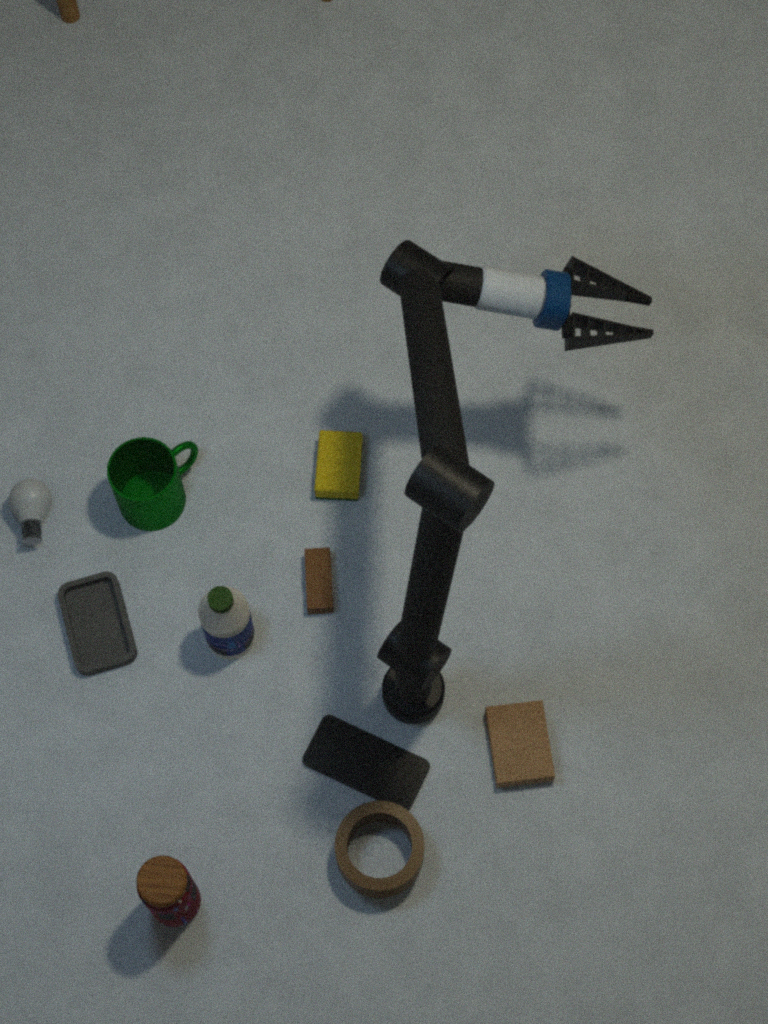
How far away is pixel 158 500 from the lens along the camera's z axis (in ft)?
6.81

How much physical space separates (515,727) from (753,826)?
0.30 meters

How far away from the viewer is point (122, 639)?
2.09 metres

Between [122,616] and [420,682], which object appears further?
[122,616]

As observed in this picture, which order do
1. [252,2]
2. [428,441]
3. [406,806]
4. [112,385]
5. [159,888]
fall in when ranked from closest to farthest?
[428,441] → [159,888] → [406,806] → [112,385] → [252,2]

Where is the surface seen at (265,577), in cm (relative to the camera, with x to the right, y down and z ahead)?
(-15.0, 8.3, 212.8)

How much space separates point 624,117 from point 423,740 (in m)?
0.96

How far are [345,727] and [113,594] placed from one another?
0.34 meters

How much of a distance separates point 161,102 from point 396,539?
75.9cm

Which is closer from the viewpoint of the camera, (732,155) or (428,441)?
(428,441)

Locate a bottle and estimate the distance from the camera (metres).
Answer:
(226, 622), 1.986 metres

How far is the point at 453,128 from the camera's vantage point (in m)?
2.39

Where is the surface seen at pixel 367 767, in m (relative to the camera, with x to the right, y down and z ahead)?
(-0.020, 0.308, 2.022)

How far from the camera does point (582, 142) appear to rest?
2.38 meters

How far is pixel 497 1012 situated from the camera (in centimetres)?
191.8

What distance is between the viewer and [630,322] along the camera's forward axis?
7.442ft

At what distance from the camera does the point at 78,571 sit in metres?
2.13

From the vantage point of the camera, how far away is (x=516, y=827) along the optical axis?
2001 mm

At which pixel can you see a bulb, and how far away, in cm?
(30, 508), 211.7 cm
